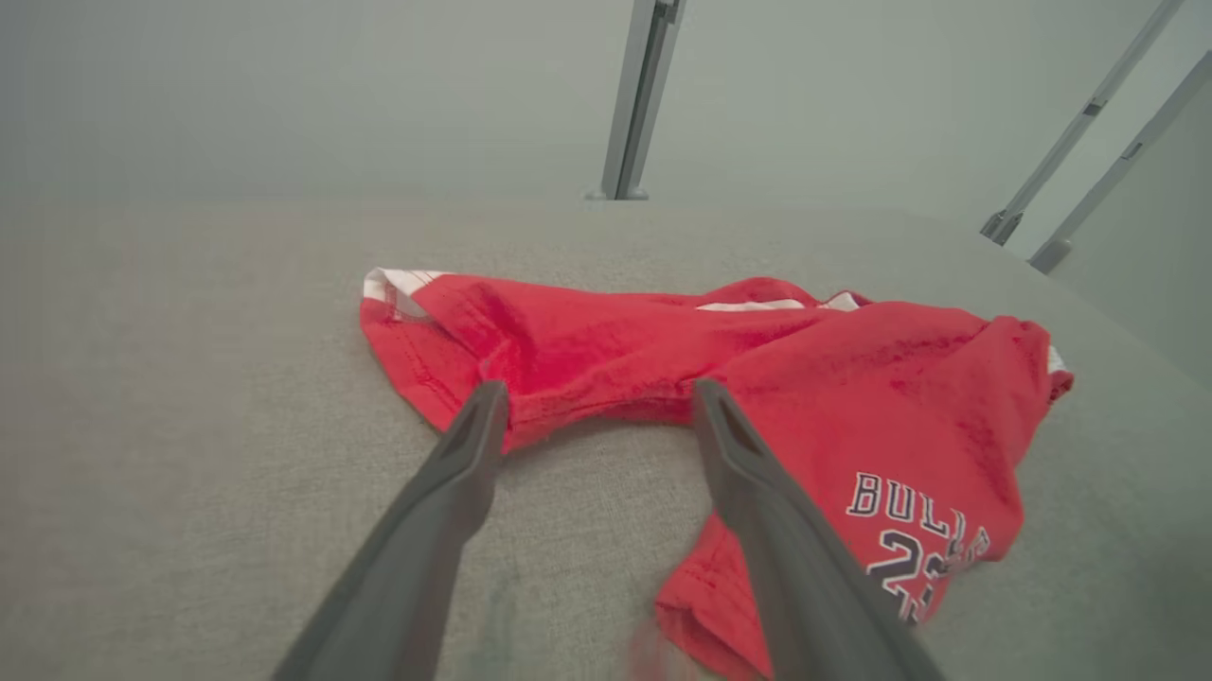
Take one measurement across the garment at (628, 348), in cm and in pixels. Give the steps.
Real size ≈ 29.8 cm
Endpoints: (414, 271), (1016, 488)
Size in the image = √((1016 − 414)² + (488 − 271)²) = 640 px
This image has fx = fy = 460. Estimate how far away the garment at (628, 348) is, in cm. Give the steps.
Distance from the camera = focal length × real size / size in the image = 460 × 29.8 / 640 = 21.4 cm
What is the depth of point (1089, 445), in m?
0.287
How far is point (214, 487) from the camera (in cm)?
17.2
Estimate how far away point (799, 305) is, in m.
0.281
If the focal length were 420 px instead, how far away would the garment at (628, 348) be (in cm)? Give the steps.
Distance from the camera = focal length × real size / size in the image = 420 × 29.8 / 640 = 19.6 cm
